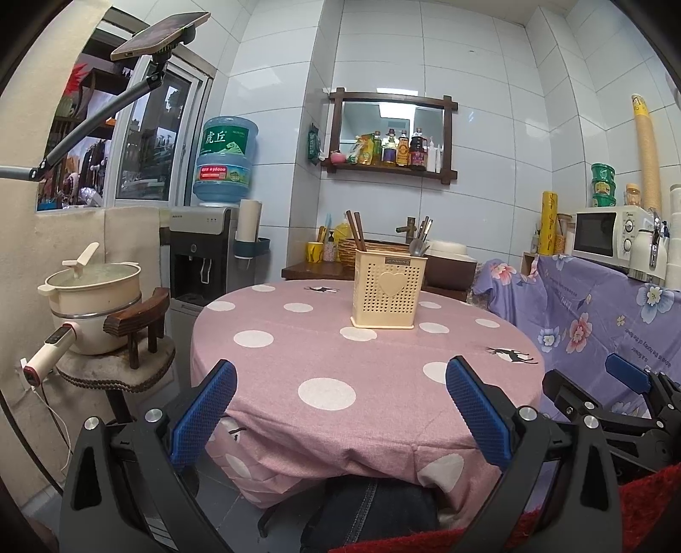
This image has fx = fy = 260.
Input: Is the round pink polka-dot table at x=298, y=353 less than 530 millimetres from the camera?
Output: yes
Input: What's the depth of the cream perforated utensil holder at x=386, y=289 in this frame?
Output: 518 millimetres
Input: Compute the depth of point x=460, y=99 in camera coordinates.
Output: 1186 millimetres
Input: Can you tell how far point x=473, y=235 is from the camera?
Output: 1362 millimetres
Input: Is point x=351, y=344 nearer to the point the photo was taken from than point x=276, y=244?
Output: yes
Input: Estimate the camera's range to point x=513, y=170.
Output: 1216 millimetres
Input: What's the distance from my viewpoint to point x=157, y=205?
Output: 920 millimetres
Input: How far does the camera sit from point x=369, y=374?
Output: 358 millimetres
